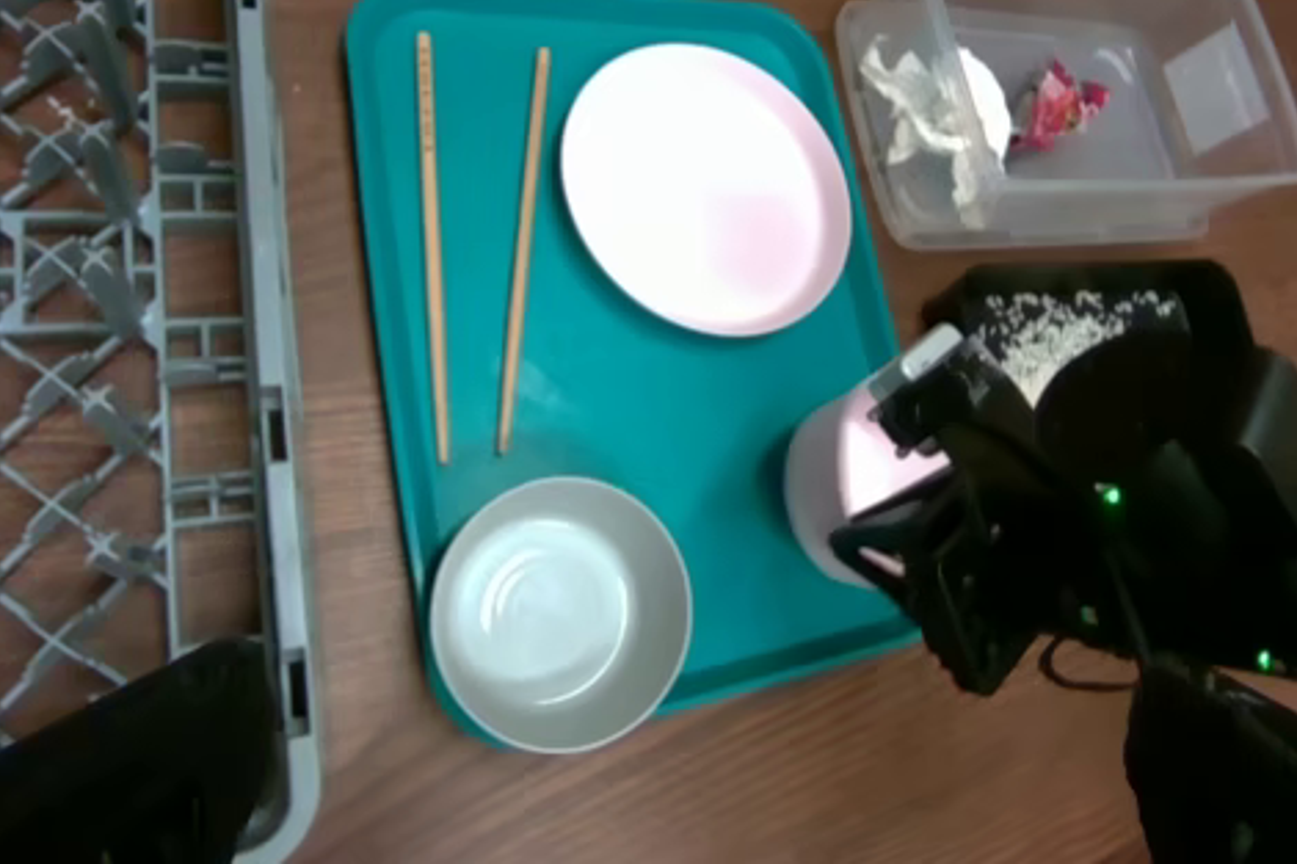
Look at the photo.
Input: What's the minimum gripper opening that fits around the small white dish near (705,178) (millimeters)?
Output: Just about 185 millimeters.
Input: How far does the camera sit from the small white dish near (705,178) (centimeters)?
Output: Close to 54.5 centimeters.
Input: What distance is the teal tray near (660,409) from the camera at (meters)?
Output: The teal tray near (660,409) sits about 0.499 meters away.
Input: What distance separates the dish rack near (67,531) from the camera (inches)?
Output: Roughly 14.5 inches.
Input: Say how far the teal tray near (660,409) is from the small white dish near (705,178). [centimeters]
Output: roughly 14.8 centimeters
